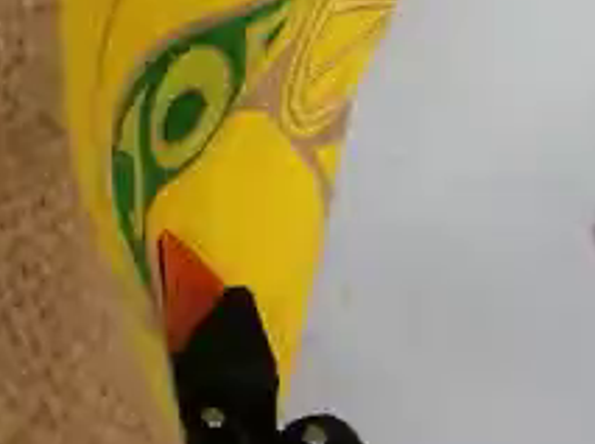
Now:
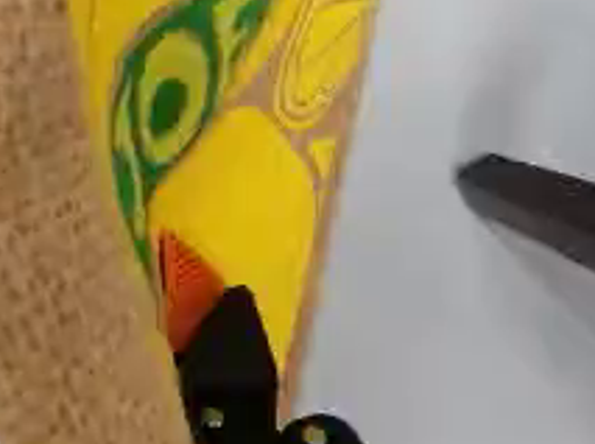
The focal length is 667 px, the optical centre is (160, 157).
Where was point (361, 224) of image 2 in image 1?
[466, 288]
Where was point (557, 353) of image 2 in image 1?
out of view
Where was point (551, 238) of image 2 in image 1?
out of view
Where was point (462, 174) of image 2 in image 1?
out of view
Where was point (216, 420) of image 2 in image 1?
on the gripper
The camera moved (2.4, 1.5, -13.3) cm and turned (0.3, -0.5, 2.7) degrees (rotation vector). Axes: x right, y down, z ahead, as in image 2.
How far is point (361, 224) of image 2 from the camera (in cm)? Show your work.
Match in image 1: (466, 288)
Lens distortion: small
Corrected for the turn = (466, 288) rotated by (-0.3, 0.5, -2.7) degrees = (479, 277)
Disparity in x = 479 - 361 = 118 px
Pixels from centre = 479 - 160 = 319 px
Depth = (focal length * move right - pixels from centre * move ahead) / disparity = (667 * 2.4 - 319 * (-13.3)) / 118 = (1600.8 - (-4242.7)) / 118 = 5843.5 / 118 = 49.5 cm
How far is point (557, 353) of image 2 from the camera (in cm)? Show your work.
Match in image 1: out of view, so can't triangulate
Estimated depth: about 53.5 cm
